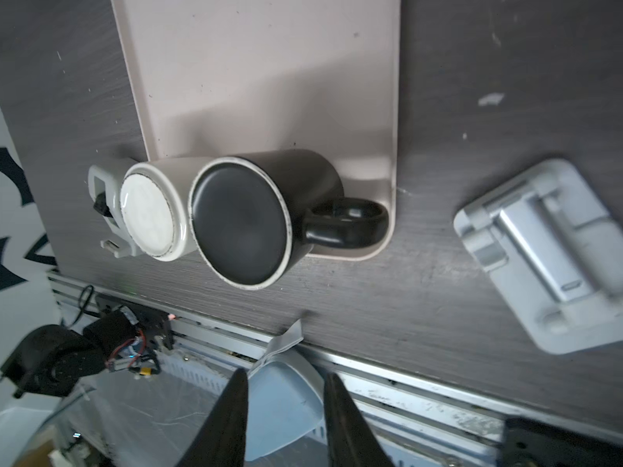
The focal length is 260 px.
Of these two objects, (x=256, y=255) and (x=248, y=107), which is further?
(x=248, y=107)

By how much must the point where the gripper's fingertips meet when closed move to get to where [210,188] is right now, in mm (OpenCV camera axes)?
(-55, -77, 63)

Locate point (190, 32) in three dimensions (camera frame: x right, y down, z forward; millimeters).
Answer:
(-114, -176, 237)

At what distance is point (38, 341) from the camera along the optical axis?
0.316m

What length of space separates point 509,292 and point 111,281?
0.549 metres

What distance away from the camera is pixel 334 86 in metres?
0.206

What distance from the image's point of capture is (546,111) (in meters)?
0.168

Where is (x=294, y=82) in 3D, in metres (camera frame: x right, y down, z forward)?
(-0.015, -0.116, 0.216)

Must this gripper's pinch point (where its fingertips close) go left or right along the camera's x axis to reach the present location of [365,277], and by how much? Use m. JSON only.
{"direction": "right", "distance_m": 0.056}

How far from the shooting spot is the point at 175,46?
248 mm

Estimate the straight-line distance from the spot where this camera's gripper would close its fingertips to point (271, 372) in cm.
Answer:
20.4

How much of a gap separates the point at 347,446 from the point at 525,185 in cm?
16.9

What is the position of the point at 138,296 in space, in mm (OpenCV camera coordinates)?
(-291, 98, 414)

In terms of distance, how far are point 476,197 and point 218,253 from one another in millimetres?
182

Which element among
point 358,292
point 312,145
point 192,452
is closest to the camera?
point 192,452

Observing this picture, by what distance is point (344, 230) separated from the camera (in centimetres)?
14.9

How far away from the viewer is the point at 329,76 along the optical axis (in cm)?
20.5

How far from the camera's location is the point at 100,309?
45.4cm

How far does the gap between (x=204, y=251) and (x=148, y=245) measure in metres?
0.088

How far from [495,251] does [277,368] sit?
21.8 cm

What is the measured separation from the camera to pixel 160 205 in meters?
0.203

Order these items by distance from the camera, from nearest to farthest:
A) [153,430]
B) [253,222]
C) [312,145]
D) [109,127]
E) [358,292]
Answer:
[253,222]
[312,145]
[358,292]
[109,127]
[153,430]

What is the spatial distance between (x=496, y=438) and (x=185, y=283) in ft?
1.202

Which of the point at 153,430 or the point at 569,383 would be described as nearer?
the point at 569,383

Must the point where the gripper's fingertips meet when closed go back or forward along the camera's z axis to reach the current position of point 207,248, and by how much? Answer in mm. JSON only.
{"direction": "forward", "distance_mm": 79}

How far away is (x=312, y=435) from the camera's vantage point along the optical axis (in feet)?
1.086

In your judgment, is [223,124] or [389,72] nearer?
[389,72]
